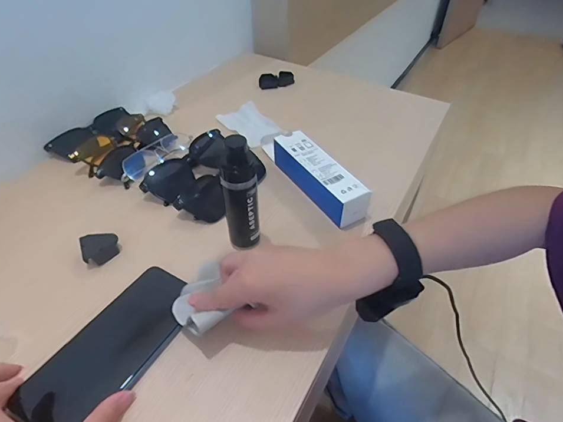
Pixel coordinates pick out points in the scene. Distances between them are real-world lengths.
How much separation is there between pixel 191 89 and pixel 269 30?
0.322m

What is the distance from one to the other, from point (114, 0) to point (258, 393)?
1.013 metres

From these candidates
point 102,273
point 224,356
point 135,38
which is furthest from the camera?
point 135,38

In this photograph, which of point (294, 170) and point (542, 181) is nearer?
point (294, 170)

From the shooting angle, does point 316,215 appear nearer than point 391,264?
No

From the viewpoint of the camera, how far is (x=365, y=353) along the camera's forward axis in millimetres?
589

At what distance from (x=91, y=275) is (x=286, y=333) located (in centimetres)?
22.4

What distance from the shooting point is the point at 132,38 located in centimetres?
98.0

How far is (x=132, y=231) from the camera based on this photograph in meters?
0.442

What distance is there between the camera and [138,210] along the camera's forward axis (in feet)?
1.540

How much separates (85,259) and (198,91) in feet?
1.298

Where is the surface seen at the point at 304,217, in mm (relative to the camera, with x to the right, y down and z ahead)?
(31, 9, 462)

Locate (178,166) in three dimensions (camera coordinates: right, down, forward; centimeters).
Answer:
(-14.1, -6.1, 49.2)

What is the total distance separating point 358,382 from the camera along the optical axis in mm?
581

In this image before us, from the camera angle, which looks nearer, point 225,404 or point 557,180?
point 225,404

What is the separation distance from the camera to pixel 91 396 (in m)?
0.332

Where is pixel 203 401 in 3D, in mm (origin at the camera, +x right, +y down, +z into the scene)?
(-67, 165, 310)

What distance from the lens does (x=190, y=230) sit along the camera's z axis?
442 mm

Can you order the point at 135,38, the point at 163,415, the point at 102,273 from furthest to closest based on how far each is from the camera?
the point at 135,38, the point at 102,273, the point at 163,415

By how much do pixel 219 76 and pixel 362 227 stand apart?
425 mm

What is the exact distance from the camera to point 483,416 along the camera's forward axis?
1.669 ft

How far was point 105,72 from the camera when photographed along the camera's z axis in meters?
1.021

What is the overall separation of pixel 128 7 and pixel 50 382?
0.931 meters
